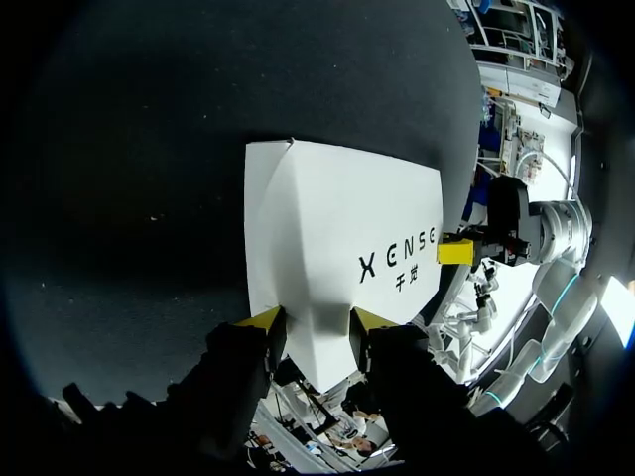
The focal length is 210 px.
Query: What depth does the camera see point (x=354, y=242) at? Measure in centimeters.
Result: 10.9 centimeters or so.
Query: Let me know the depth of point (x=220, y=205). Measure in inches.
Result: Maybe 4.3 inches.
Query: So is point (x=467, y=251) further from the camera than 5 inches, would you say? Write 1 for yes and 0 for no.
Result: 1
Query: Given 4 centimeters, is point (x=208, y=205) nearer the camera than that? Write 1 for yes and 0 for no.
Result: 0
